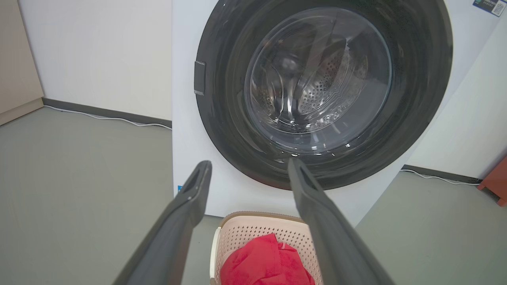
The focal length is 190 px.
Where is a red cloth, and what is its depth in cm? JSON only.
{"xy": [264, 263], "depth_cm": 43.6}
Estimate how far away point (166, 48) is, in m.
0.799
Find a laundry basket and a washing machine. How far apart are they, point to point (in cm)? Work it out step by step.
Laundry basket: pixel (245, 225), depth ≈ 49.0 cm
Washing machine: pixel (317, 80), depth ≈ 41.0 cm
Offset across the image ≈ 38.0 cm
Depth offset = 49.0 − 41.0 = 8.0 cm
Distance = √(offset across the image² + depth offset²) = √(38.0² + 8.0²) = 38.8 cm
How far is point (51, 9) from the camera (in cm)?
73.1
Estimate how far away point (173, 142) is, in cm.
45.3
